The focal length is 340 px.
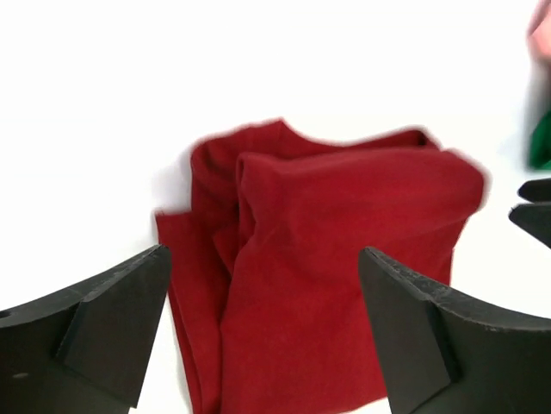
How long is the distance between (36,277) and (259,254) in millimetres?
138

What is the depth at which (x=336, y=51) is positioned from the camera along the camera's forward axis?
0.274m

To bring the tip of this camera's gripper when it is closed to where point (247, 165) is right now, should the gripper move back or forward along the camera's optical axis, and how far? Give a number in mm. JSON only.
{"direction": "forward", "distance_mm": 51}

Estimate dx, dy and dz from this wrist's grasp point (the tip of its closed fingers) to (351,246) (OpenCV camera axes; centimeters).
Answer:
(5.6, 0.7, 8.0)

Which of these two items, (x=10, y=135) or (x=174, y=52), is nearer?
(x=10, y=135)

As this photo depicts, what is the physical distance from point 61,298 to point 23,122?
0.160 m

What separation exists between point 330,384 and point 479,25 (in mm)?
375

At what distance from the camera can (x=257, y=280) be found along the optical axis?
0.228 m

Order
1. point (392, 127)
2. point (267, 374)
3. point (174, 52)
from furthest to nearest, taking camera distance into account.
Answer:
point (392, 127), point (267, 374), point (174, 52)

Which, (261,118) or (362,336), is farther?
(362,336)

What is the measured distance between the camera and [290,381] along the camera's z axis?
0.252 meters

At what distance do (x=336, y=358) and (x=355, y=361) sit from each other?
0.020 m

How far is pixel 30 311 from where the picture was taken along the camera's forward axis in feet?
0.247

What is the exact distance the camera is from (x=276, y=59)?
9.98 inches

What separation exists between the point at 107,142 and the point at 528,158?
0.455 meters

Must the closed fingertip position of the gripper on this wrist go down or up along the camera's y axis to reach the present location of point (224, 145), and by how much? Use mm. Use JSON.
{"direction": "up", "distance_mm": 62}

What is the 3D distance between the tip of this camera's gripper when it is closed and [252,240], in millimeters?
67

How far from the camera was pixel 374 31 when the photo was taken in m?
0.288

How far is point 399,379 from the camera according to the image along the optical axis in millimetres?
100

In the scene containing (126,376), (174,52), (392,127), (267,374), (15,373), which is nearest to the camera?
(15,373)

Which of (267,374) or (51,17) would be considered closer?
(51,17)

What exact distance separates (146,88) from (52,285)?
0.138m

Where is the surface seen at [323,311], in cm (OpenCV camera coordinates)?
(3.4, 7.6, 25.6)

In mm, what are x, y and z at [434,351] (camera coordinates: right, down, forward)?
(37, 33, 78)

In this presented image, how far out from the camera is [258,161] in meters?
0.200

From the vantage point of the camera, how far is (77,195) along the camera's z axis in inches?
8.22

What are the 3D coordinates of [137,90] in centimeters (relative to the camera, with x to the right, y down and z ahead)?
(-9.1, -7.8, 21.6)
